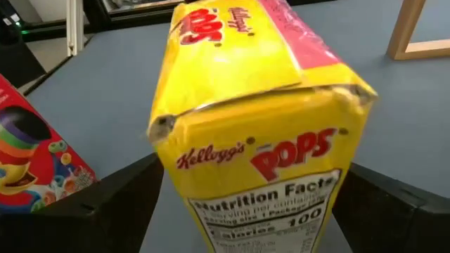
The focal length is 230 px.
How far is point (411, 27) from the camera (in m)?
0.23
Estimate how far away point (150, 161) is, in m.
0.09
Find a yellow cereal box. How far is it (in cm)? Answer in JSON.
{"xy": [263, 102], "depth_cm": 4.4}
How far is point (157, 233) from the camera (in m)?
0.15
